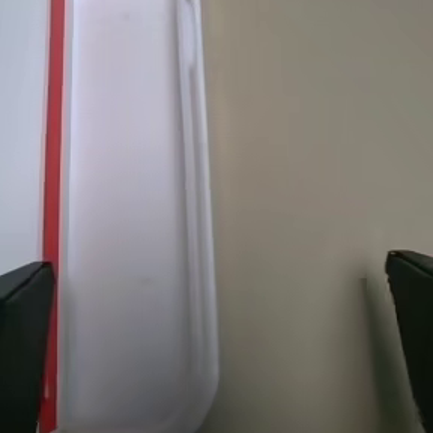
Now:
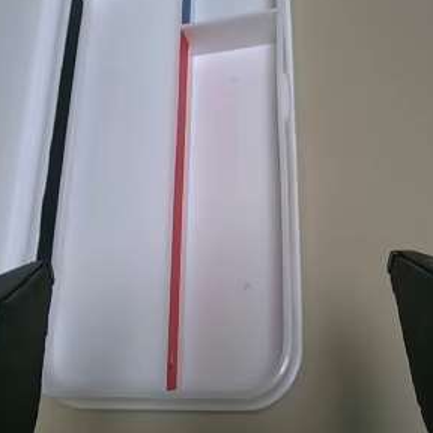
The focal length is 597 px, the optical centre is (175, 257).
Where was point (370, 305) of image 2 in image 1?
[302, 300]
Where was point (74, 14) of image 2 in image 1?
out of view
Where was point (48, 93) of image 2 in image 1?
out of view
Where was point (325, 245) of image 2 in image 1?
[244, 224]
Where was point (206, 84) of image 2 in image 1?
[90, 19]
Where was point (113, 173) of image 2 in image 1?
out of view
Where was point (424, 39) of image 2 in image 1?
out of view
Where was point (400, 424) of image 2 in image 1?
out of view
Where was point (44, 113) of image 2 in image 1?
out of view
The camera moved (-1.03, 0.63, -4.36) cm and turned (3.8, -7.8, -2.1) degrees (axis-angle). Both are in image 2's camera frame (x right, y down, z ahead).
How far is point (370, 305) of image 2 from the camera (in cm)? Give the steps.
Same point in image 1: (302, 300)
Lens distortion: small
With the camera's turn undone = (302, 300) rotated by (-3.8, 7.8, 2.1) degrees = (389, 349)
Parallax in y = 349 - 305 = 44 px
Pixels from centre = 349 - 257 = 92 px
Depth = (focal length * move down - pixels from centre * move ahead) / parallax = (597 * 0.63 - 92 * (-4.36)) / 44 = (376.11 - (-401.12)) / 44 = 777.23 / 44 = 17.7 cm
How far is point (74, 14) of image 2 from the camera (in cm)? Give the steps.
Same point in image 1: out of view, so can't triangulate
Depth by eye: about 24.3 cm
